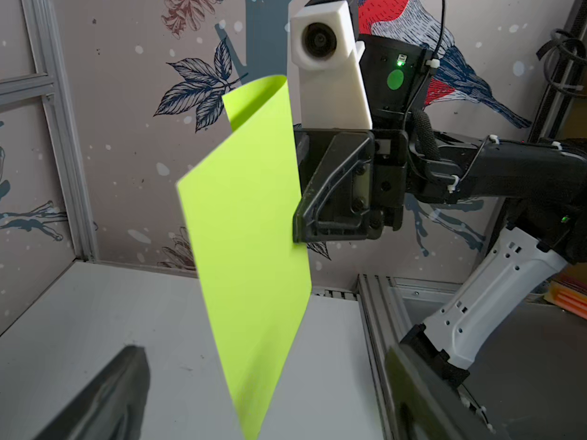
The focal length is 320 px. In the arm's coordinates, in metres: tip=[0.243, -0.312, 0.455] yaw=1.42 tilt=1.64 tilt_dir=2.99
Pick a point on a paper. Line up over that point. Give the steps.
Paper: pixel (249, 246)
Where the gripper would land: below the image
Error right in the image ~ -0.008 m
Error up in the image ~ 0.031 m
Image right, in the arm's axes = (cos(yaw), sin(yaw)) = (cos(1.42), sin(1.42)) = (0.150, 0.989)
Image up, in the arm's axes = (-sin(yaw), cos(yaw)) = (-0.989, 0.150)
Move = error right * image right + error up * image up = -0.008 * (0.150, 0.989) + 0.031 * (-0.989, 0.150) = (-0.032, -0.003) m
Target = tip + move = (0.243, -0.312) + (-0.032, -0.003) = (0.211, -0.315) m
Distance to move = sqrt((-0.032)**2 + (-0.003)**2) = 0.032 m
Lined up before moving (within 0.02 m)? 0.032 >= 0.02, so no
